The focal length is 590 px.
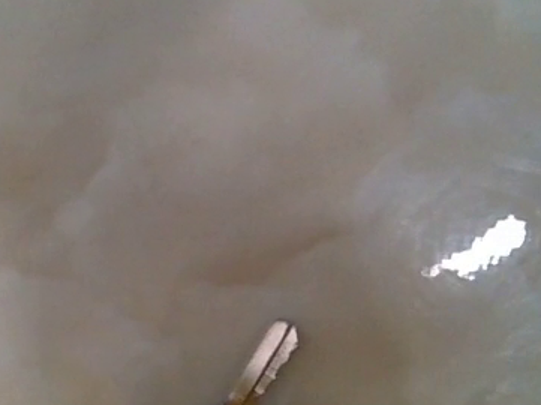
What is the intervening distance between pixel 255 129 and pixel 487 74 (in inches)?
1.19

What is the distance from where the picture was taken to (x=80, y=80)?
0.08 m

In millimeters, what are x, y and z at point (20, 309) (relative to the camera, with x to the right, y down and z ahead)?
(-38, 16, 85)

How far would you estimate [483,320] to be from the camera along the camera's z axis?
86 millimetres

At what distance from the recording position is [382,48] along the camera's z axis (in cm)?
7.8

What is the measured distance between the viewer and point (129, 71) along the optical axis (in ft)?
0.26

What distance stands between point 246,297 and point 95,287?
2.2 centimetres

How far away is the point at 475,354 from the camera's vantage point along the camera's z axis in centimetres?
8.7

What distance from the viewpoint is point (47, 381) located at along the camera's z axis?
0.286ft

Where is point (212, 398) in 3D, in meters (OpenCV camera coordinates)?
(-0.009, 0.030, 0.088)

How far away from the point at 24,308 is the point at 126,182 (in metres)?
0.03

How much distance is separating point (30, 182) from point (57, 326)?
22mm

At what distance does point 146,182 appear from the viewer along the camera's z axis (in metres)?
0.08

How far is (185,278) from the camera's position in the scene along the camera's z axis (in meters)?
0.08

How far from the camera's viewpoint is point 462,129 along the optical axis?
3.16 inches

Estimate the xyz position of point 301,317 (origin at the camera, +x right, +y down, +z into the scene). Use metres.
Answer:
(0.004, 0.017, 0.085)

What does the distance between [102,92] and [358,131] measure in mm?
35
